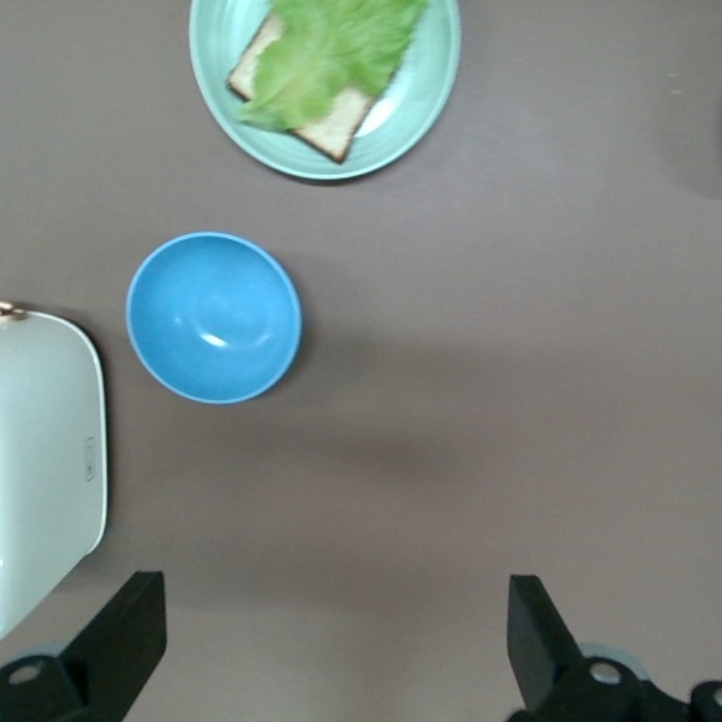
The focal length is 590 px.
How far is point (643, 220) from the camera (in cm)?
48.2
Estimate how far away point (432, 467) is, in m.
0.534
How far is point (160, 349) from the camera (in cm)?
46.9
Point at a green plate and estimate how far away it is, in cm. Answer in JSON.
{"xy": [409, 106], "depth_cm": 45.5}
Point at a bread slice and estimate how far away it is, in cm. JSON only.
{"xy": [330, 134], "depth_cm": 45.0}
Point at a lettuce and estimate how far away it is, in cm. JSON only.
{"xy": [336, 44], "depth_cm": 42.7}
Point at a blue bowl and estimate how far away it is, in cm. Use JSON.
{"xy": [212, 304], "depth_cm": 48.8}
